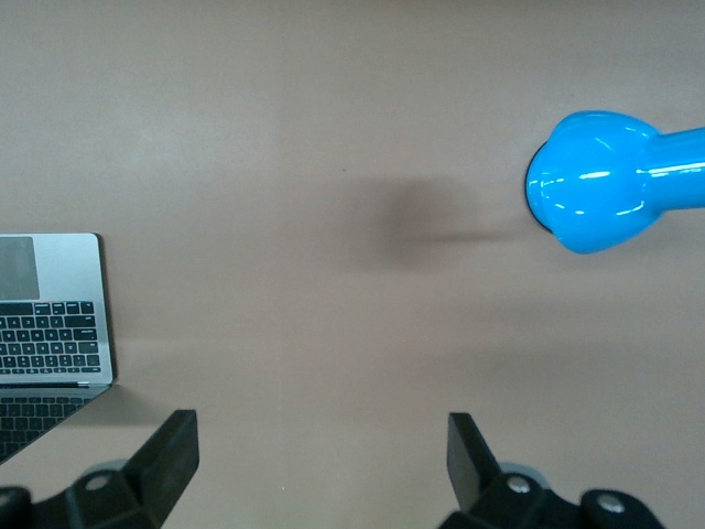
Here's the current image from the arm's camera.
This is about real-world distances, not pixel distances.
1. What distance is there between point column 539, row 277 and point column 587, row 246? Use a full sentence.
As the crow flies, point column 539, row 277 to point column 587, row 246 is 0.25 meters.
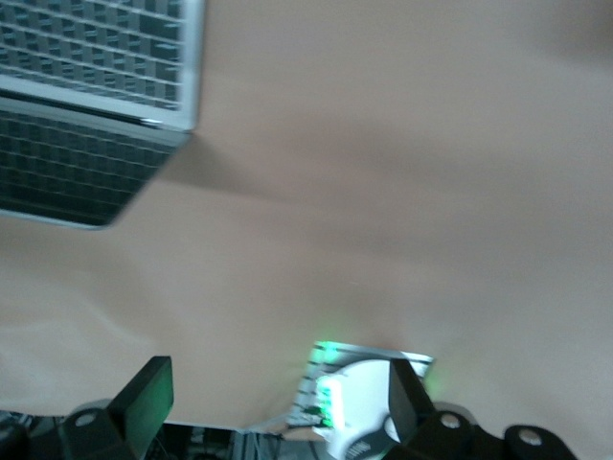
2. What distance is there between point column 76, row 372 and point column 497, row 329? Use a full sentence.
As the crow flies, point column 76, row 372 to point column 497, row 329 is 0.67 meters.
